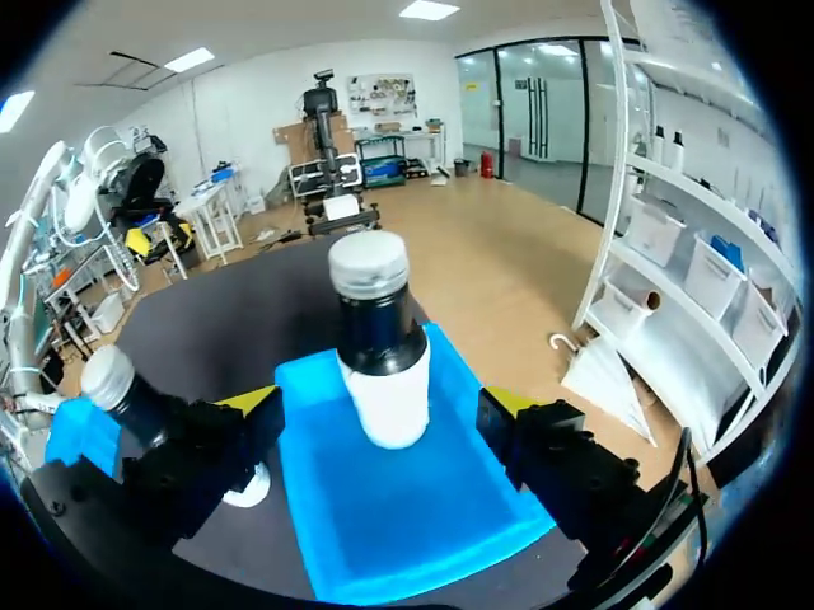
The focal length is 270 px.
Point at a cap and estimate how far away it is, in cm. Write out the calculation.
Location: (369, 263)
Opposite edges: (329, 269), (407, 261)
Span in pixels = √((407 - 329)² + (269 - 261)²) = 78 px
True span ≈ 3.9 cm
Distance from the camera = focal length · true span / span in pixels = 270 · 3.9 / 78 = 13.5 cm
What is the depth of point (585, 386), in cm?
96.8
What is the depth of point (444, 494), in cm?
19.0
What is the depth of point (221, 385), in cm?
30.5
